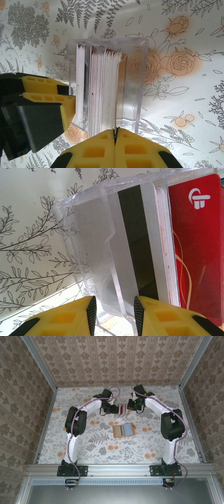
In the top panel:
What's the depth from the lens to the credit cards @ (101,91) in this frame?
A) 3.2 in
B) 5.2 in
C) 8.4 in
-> B) 5.2 in
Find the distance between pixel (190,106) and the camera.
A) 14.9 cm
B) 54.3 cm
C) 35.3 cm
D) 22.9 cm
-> A) 14.9 cm
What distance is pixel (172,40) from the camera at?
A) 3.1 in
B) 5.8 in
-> B) 5.8 in
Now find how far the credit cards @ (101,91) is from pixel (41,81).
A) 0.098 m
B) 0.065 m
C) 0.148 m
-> A) 0.098 m
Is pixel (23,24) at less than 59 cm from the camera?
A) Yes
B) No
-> A) Yes
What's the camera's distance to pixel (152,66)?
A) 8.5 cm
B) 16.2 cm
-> B) 16.2 cm
